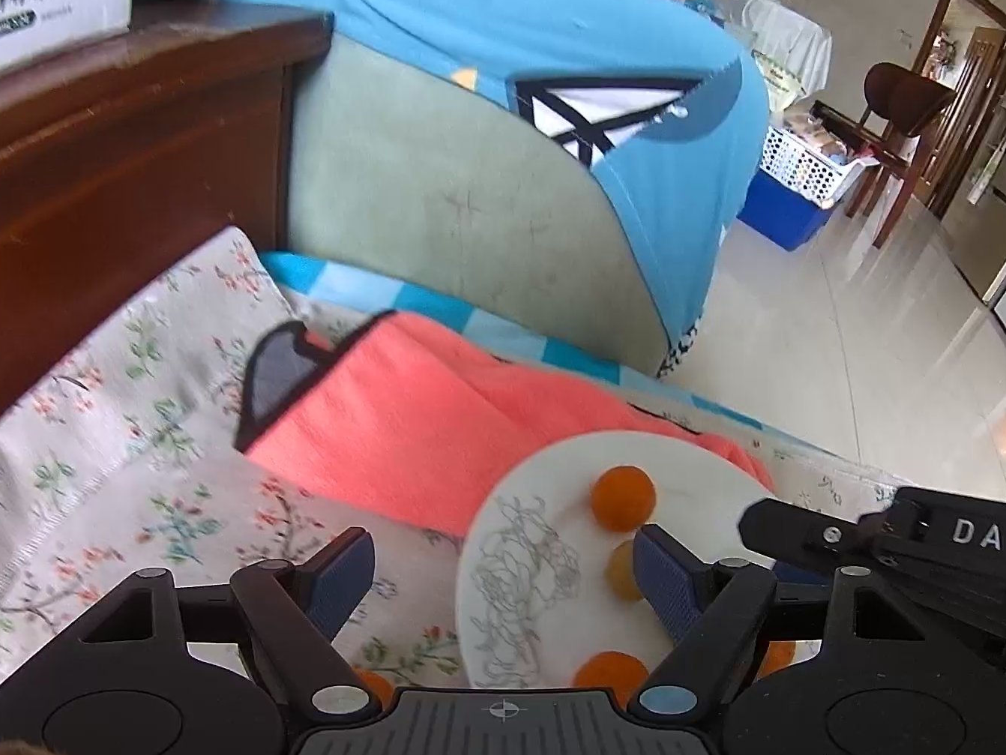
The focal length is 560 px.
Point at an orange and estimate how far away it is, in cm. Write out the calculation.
Location: (624, 494)
Endpoints: (598, 523), (647, 475)
Size in pixels = sqrt((647 - 598)^2 + (523 - 475)^2) = 69 px
Physical size ≈ 3.2 cm
Depth = focal length * physical size / size in pixels = 560 * 3.2 / 69 = 26.0 cm
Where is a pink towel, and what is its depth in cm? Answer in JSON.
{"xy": [411, 429], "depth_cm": 26.3}
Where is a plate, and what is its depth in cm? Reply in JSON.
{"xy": [536, 606], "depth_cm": 22.8}
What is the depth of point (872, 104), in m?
1.989
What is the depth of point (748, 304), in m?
1.222
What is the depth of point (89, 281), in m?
0.233
